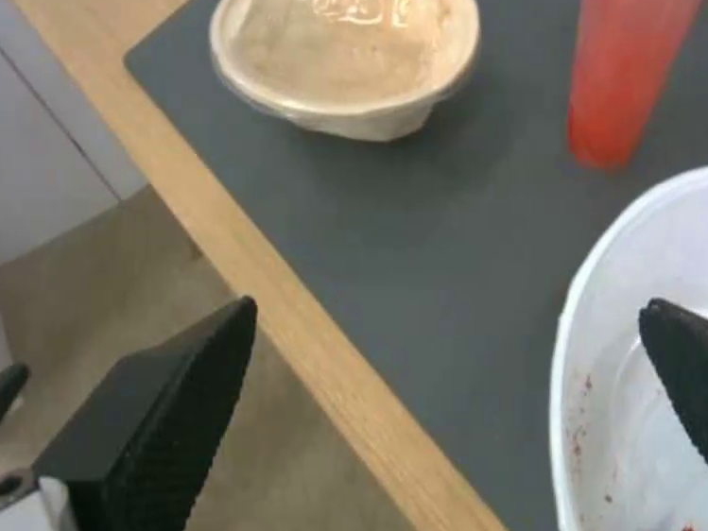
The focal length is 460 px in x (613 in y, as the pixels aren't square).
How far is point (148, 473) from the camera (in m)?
0.078
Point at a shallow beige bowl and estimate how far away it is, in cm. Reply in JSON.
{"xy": [343, 54], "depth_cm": 39.1}
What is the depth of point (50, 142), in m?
1.211
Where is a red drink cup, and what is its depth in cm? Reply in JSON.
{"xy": [636, 16], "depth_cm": 26.2}
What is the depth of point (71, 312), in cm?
132.1
